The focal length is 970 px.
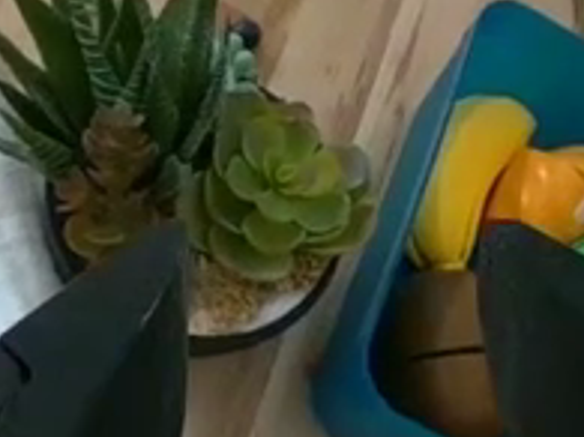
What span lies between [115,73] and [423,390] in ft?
0.513

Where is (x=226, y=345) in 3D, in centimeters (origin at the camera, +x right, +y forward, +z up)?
(-2.2, 32.4, -4.1)

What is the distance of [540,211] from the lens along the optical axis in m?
0.403

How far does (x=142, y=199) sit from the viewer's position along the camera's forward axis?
0.943ft

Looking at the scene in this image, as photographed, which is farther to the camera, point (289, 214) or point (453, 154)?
point (453, 154)

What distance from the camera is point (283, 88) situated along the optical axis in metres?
0.428

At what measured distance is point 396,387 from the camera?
35.9 centimetres

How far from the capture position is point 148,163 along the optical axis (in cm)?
28.2

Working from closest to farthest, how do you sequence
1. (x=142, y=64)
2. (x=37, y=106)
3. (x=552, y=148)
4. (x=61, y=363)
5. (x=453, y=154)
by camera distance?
1. (x=61, y=363)
2. (x=142, y=64)
3. (x=37, y=106)
4. (x=453, y=154)
5. (x=552, y=148)

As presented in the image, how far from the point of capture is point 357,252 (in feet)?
1.338

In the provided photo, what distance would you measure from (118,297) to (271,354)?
0.977 feet

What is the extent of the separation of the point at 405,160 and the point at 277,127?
0.106 m

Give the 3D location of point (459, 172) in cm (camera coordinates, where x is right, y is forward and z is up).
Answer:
(6.8, 40.0, 2.0)

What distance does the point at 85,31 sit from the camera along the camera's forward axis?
0.929ft

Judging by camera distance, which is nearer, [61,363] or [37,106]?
[61,363]

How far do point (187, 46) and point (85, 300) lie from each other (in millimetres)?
224

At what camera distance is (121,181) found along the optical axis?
0.279 meters
